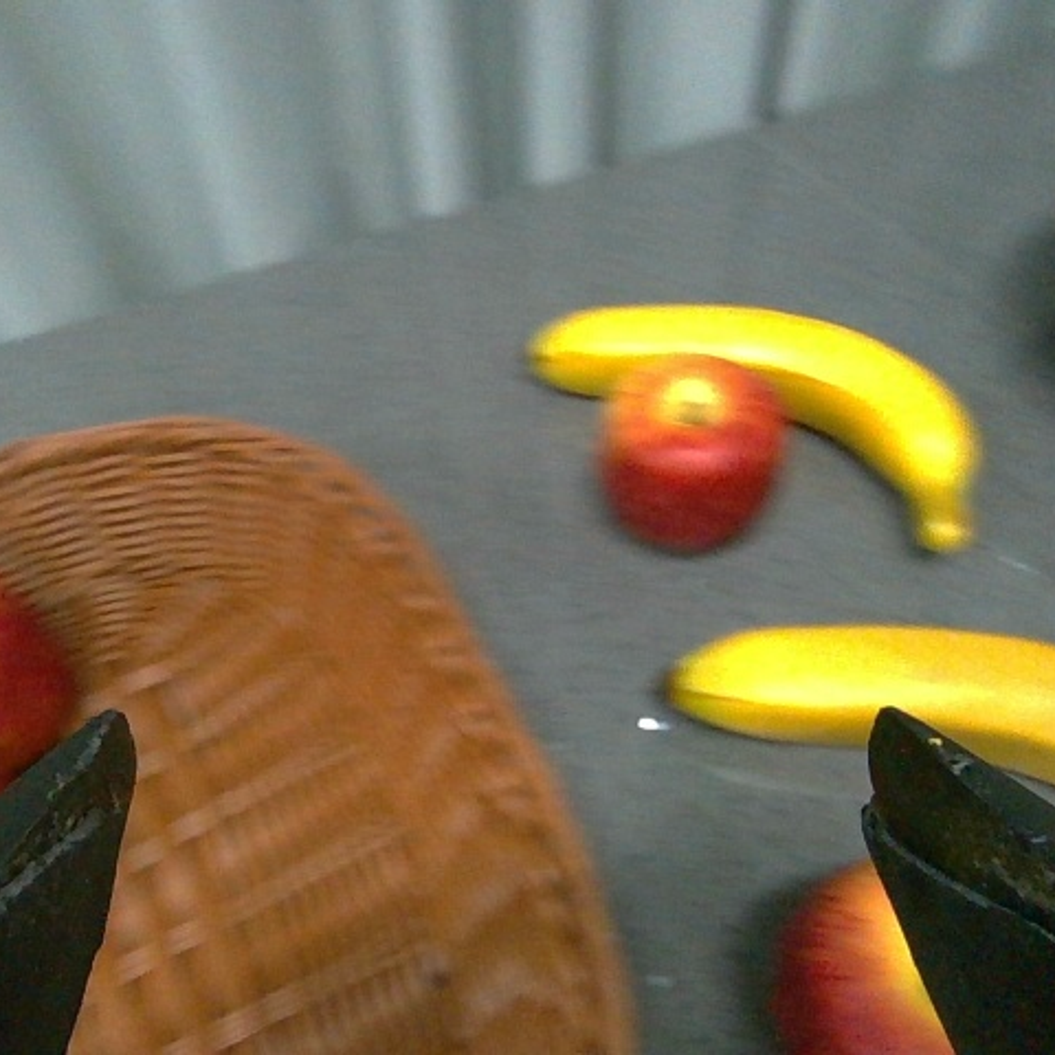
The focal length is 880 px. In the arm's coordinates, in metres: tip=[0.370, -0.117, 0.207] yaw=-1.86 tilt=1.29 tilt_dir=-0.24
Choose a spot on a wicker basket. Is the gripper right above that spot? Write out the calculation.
Wicker basket: pixel (357, 873)
Spot straight below the gripper: (523, 1038)
Gap right in the image ~ -0.048 m
Gap up in the image ~ 0.056 m
Image right, in the arm's axes = (cos(yaw), sin(yaw)) = (cos(-1.86), sin(-1.86)) = (-0.285, -0.958)
Image up, in the arm's axes = (-sin(yaw), cos(yaw)) = (0.958, -0.285)
Move = gap right * image right + gap up * image up = -0.048 * (-0.285, -0.958) + 0.056 * (0.958, -0.285) = (0.067, 0.030) m
Goal = tip + move = (0.370, -0.117) + (0.067, 0.030) = (0.437, -0.087) m
Distance to move = sqrt(0.067**2 + 0.030**2) = 0.073 m
Lined up (within 0.02 m)? 0.073 >= 0.02, so no
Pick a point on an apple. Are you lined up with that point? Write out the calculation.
Apple: pixel (695, 423)
Spot straight below the gripper: (523, 1038)
Gap right in the image ~ 0.076 m
Gap up in the image ~ 0.190 m
Image right, in the arm's axes = (cos(yaw), sin(yaw)) = (cos(-1.86), sin(-1.86)) = (-0.285, -0.958)
Image up, in the arm's axes = (-sin(yaw), cos(yaw)) = (0.958, -0.285)
Move = gap right * image right + gap up * image up = 0.076 * (-0.285, -0.958) + 0.190 * (0.958, -0.285) = (0.160, -0.127) m
Goal = tip + move = (0.370, -0.117) + (0.160, -0.127) = (0.530, -0.244) m
Distance to move = sqrt(0.160**2 + (-0.127)**2) = 0.204 m
Lined up (within 0.02 m)? 0.204 >= 0.02, so no
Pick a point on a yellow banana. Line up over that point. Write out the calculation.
Yellow banana: pixel (845, 385)
Spot straight below the gripper: (523, 1038)
Gap right in the image ~ 0.148 m
Gap up in the image ~ 0.236 m
Image right, in the arm's axes = (cos(yaw), sin(yaw)) = (cos(-1.86), sin(-1.86)) = (-0.285, -0.958)
Image up, in the arm's axes = (-sin(yaw), cos(yaw)) = (0.958, -0.285)
Move = gap right * image right + gap up * image up = 0.148 * (-0.285, -0.958) + 0.236 * (0.958, -0.285) = (0.184, -0.209) m
Goal = tip + move = (0.370, -0.117) + (0.184, -0.209) = (0.554, -0.326) m
Distance to move = sqrt(0.184**2 + (-0.209)**2) = 0.278 m
Lined up already (within 0.02 m)? 0.278 >= 0.02, so no
